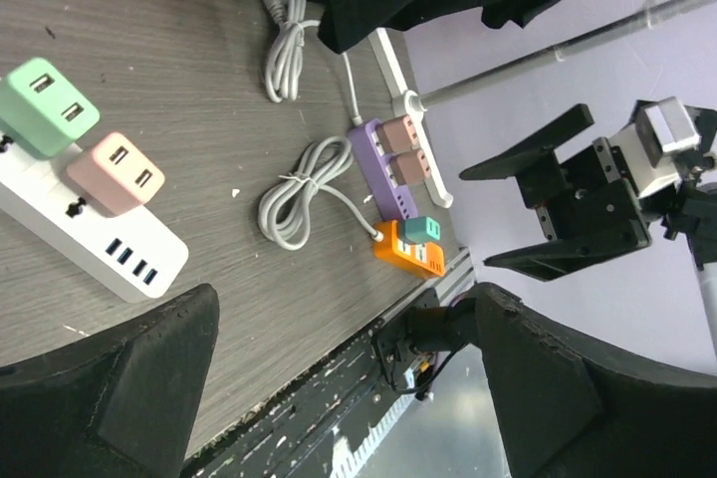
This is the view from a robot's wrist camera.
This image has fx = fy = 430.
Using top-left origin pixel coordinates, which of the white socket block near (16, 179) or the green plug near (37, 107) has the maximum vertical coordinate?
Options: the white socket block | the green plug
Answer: the white socket block
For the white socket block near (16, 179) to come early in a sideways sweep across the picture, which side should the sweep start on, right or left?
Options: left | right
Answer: left
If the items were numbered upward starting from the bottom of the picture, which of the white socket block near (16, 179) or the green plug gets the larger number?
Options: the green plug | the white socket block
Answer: the green plug
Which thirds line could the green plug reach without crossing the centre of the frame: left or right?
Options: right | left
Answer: left
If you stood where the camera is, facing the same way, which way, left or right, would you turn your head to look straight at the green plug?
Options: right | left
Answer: left
